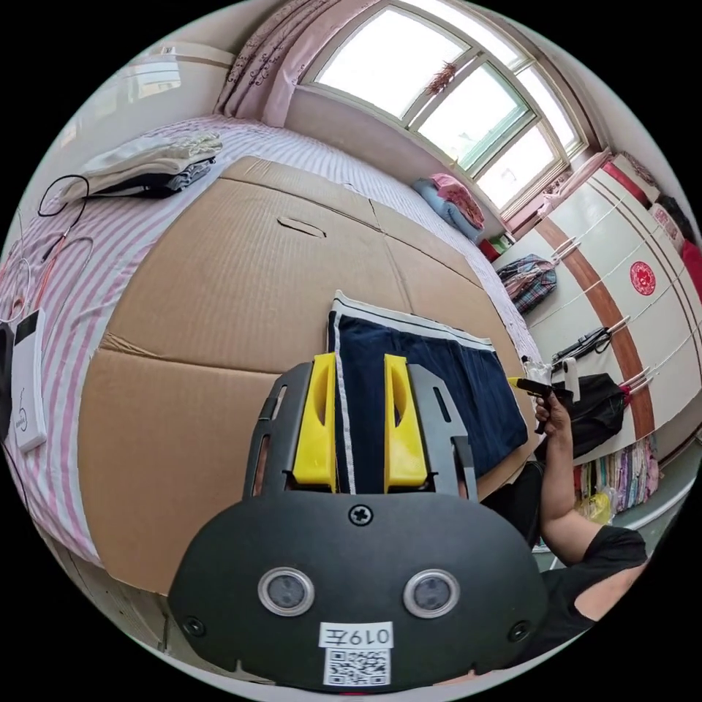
Distance, the spot at pixel <243, 510> to the spot at pixel <288, 200>?
[1] 71.3cm
[2] 129.3cm
[3] 234.5cm
[4] 39.3cm
Answer: 1
How far is the spot at pixel <243, 372> from where the picture was taken?
[1] 25.3cm
[2] 15.3cm
[3] 9.3cm
Answer: 1
Along the viewing direction, how far away is the spot at pixel <243, 510>?
[1] 2.8cm
[2] 1.8cm
[3] 7.3cm
[4] 4.6cm
Answer: 4
depth check: the spot at pixel <392, 343> beyond the spot at pixel <288, 200>?
[1] No
[2] Yes
Answer: 1
What is the distance between the camera and the spot at pixel <308, 268>?
[1] 138.9cm
[2] 75.1cm
[3] 40.6cm
Answer: 3
